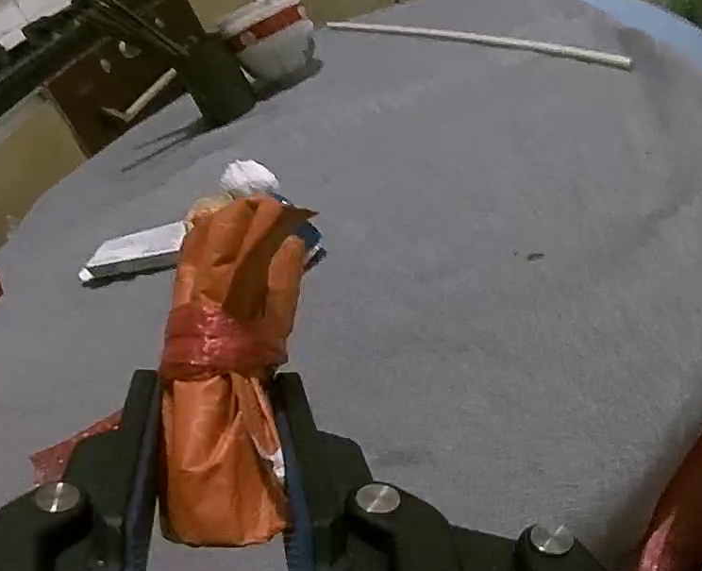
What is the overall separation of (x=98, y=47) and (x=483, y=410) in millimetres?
1080

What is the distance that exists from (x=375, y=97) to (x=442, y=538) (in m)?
0.563

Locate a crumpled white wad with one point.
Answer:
(247, 175)

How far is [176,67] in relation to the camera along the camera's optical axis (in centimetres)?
67.2

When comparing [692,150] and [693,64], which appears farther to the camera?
[693,64]

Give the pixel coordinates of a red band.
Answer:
[233,354]

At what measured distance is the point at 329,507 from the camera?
8.1 centimetres

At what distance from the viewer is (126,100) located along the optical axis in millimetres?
1087

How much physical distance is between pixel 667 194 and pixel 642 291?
0.264 feet

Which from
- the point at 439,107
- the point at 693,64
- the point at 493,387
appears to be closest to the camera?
the point at 493,387

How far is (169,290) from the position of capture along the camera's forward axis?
0.447 m

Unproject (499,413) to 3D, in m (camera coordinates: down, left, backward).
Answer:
(0.060, -0.071, -0.263)

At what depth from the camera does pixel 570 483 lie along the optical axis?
0.223 meters

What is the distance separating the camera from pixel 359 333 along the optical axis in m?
0.337

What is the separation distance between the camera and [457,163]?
434 millimetres

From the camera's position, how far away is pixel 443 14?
2.344ft

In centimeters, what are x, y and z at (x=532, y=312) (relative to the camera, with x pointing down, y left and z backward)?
(1.6, -9.8, -30.1)

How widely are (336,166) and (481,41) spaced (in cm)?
24.7

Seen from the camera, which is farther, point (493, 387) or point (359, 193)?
point (359, 193)
